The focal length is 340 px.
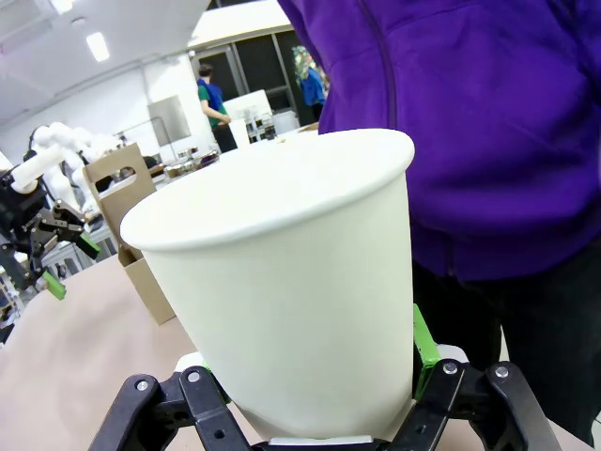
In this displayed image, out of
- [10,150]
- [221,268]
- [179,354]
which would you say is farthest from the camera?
[10,150]

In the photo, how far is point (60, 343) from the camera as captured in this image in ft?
1.40

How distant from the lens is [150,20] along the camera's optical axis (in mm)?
3395

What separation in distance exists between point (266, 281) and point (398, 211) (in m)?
0.03

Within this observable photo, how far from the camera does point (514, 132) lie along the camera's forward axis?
0.594 ft

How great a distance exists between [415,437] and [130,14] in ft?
13.97

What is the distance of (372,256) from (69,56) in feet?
15.98

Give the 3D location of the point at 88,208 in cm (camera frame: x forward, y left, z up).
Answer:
(235.9, 167.6, 20.6)

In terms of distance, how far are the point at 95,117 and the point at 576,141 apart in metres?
6.55

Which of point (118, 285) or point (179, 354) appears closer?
point (179, 354)

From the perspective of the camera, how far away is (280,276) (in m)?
0.06

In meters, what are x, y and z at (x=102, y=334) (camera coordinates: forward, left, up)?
(0.425, 0.285, -0.144)

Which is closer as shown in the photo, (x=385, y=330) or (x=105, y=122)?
(x=385, y=330)

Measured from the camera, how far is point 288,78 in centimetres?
607.1

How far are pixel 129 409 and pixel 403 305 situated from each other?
8.2cm

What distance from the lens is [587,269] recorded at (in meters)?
0.23

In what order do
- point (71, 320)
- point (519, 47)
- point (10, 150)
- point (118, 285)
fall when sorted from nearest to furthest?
point (519, 47), point (71, 320), point (118, 285), point (10, 150)

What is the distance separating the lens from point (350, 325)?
74 mm

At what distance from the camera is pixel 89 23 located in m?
2.62

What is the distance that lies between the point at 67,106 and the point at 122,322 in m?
6.34

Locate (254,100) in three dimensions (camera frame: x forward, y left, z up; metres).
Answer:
(4.761, 0.682, 1.969)

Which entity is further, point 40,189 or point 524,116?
point 40,189

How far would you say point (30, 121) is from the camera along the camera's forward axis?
4565 millimetres
